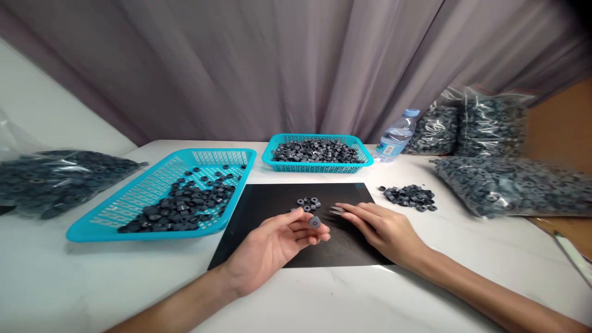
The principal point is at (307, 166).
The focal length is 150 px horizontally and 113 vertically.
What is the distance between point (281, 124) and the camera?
1.621 feet

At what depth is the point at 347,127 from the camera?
20.44 inches

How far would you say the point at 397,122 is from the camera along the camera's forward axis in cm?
38.2

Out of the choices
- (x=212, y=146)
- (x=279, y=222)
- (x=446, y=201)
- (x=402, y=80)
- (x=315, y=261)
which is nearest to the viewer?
(x=279, y=222)

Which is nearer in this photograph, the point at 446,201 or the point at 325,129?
the point at 446,201

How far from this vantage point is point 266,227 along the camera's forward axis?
16.9 centimetres

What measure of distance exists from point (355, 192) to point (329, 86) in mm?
378

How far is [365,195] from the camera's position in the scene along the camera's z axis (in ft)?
1.125

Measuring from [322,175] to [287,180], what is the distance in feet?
0.309

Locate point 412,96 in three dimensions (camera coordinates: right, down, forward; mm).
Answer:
(298, -263, 416)

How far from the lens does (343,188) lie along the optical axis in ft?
1.182

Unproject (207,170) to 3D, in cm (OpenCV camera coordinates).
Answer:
(-27.1, 1.2, 40.1)

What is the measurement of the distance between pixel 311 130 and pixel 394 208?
1.257ft

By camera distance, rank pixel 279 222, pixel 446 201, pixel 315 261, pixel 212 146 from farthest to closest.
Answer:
pixel 212 146 → pixel 446 201 → pixel 315 261 → pixel 279 222

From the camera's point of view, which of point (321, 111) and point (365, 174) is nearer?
point (365, 174)

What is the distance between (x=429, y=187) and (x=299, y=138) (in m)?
0.405

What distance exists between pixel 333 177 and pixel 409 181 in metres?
0.200

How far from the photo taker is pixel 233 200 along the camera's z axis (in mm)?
250

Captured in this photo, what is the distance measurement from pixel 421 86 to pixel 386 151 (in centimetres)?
23.8

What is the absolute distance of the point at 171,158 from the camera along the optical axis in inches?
14.00

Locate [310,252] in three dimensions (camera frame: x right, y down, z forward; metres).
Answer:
(0.005, 0.181, 0.235)

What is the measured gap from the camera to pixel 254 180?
371 mm

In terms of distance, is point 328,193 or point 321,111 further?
point 321,111
